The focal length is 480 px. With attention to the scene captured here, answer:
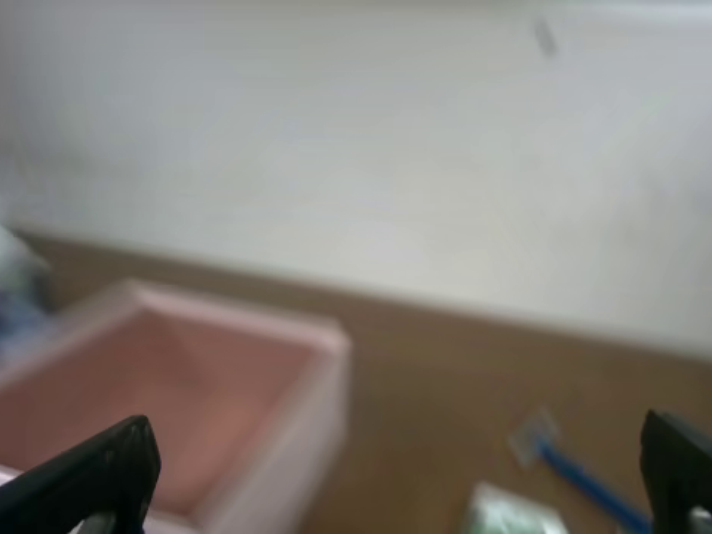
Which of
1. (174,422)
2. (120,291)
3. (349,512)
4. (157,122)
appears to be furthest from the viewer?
(157,122)

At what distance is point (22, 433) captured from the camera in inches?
13.39

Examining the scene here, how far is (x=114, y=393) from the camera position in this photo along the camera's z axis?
413mm

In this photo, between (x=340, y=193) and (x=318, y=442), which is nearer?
(x=318, y=442)

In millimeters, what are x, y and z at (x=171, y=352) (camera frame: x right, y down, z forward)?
(-165, 76, 443)

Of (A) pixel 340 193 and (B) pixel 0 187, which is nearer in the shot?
(A) pixel 340 193

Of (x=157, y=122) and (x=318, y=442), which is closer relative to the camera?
(x=318, y=442)

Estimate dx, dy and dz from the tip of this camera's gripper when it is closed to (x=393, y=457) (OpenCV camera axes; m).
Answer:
(0.025, 0.118, 0.289)

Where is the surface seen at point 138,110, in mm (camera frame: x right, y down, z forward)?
(-307, -223, 703)

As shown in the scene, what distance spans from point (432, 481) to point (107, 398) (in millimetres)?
271

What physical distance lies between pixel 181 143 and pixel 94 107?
14.9 centimetres

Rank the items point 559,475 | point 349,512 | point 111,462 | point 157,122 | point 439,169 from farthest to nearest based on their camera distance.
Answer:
point 157,122 → point 439,169 → point 559,475 → point 349,512 → point 111,462

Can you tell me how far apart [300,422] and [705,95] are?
0.526 m

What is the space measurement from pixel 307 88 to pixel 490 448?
0.471 meters

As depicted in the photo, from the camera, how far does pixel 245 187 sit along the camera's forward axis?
69.0 centimetres

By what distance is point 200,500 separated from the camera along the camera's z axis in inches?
13.26

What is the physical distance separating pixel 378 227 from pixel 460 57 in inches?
9.15

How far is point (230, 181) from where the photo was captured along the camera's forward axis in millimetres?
694

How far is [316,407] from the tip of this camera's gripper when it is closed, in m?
0.243

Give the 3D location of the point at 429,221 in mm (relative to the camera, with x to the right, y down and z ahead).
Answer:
(97, -59, 622)

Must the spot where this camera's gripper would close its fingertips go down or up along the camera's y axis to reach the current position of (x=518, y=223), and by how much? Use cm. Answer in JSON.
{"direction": "up", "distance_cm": 8.9}

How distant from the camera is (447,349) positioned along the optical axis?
0.546m

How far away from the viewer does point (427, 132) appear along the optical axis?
0.587m

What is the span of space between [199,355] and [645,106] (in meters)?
0.527

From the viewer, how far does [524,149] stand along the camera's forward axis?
0.558 m

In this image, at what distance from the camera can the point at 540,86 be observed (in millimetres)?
531

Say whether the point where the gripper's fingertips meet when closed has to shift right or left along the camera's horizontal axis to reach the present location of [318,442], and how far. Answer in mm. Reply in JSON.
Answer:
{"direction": "left", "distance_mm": 33}
